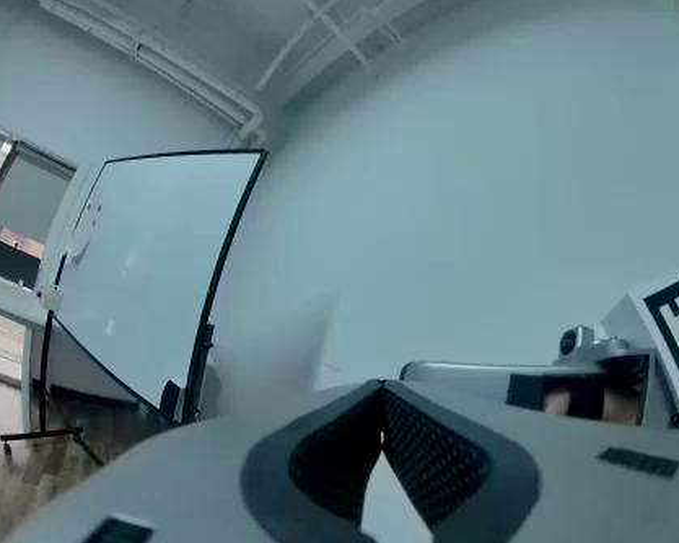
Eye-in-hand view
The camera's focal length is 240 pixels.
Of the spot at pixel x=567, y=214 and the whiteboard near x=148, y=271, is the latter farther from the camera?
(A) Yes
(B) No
(A)
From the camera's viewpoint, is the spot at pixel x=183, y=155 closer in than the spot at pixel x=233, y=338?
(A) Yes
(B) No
(A)
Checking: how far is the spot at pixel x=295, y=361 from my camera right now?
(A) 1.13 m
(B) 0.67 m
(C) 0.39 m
(A)
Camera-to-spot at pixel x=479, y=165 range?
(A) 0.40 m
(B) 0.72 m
(B)
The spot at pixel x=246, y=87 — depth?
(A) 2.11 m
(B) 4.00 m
(A)
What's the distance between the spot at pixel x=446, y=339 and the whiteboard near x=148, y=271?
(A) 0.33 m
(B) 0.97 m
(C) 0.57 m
(B)
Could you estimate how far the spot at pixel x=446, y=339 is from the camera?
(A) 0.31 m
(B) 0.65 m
(B)
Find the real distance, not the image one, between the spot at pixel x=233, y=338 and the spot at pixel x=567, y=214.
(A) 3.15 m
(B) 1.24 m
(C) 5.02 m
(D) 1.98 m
(D)
